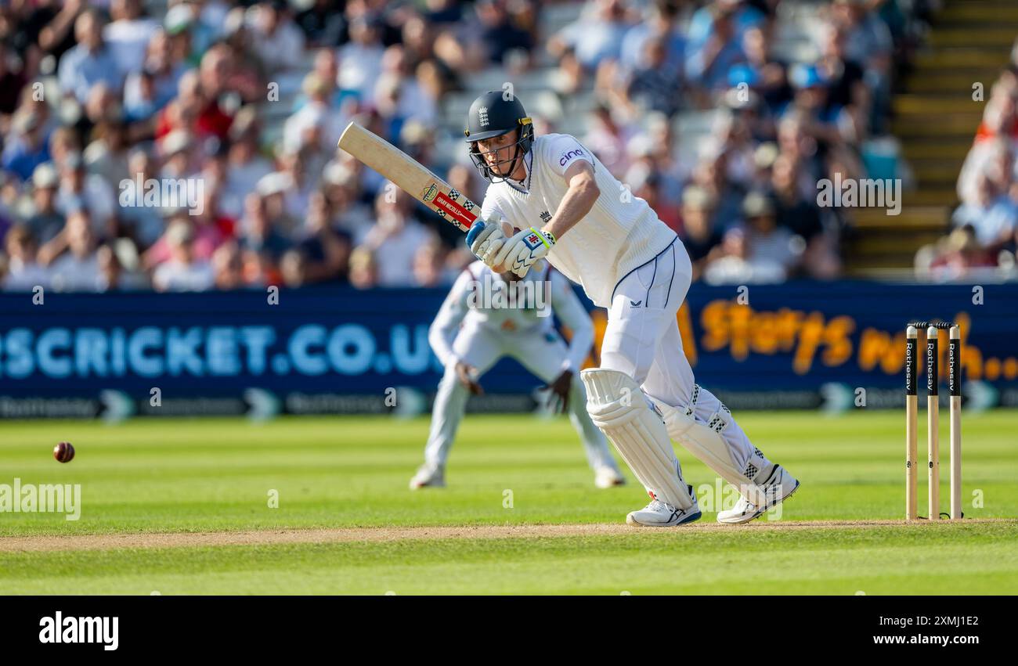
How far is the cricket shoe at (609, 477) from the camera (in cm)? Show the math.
Edges: (594, 479), (625, 479)
Actual span parallel to the image plane ≈ 23.4 cm
Apparent span = 625 − 594 = 31 px
Focal length ≈ 1550 px
Distance from the camera = focal length × actual span ÷ apparent span = 1550 × 23.4 ÷ 31 = 1170.0 cm
